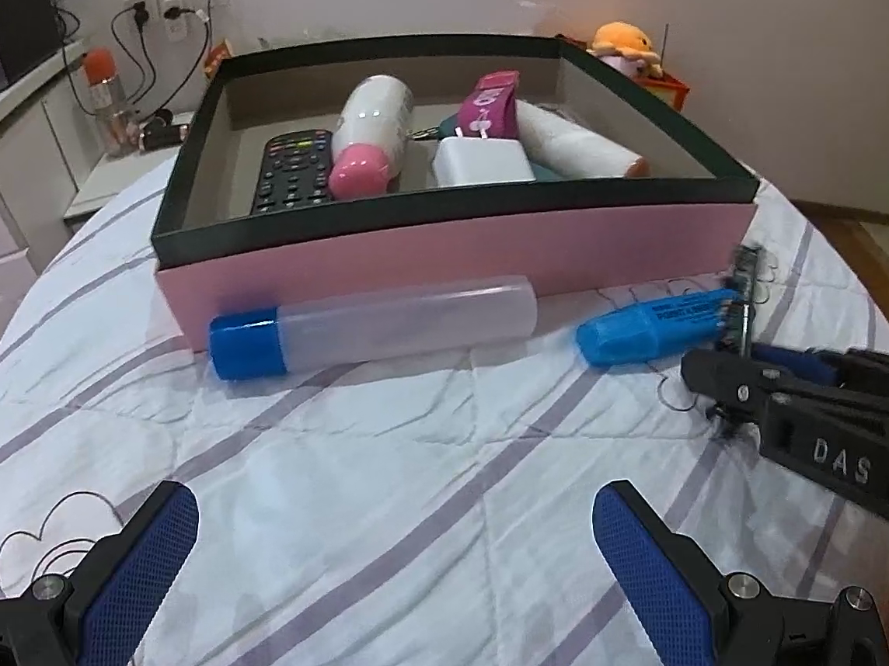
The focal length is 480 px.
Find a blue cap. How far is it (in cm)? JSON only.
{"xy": [249, 345], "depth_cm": 16.8}
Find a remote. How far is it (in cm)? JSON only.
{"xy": [291, 178], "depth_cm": 23.6}
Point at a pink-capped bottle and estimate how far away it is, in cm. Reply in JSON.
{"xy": [368, 147], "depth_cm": 21.7}
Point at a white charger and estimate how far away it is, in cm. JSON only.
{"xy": [481, 166], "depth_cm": 19.0}
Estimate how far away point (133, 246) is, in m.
0.237
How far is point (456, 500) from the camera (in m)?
0.148
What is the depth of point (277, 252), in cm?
16.4
